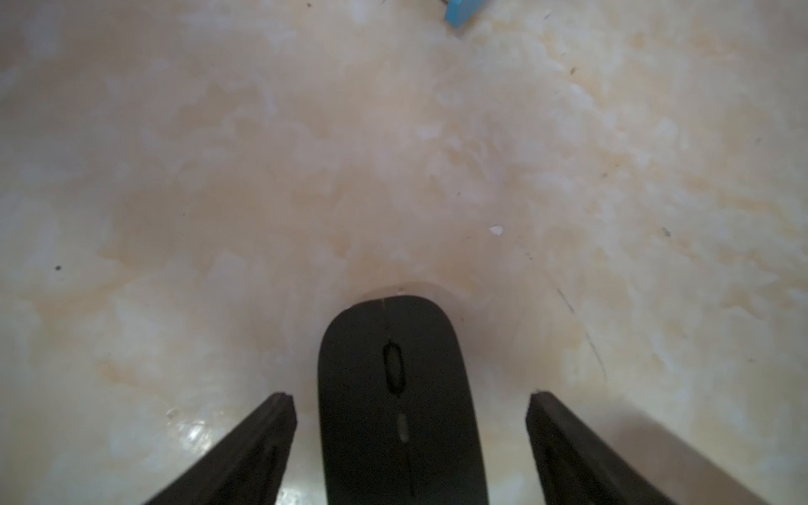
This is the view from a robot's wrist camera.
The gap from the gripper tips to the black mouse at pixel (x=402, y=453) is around 1.6 centimeters.
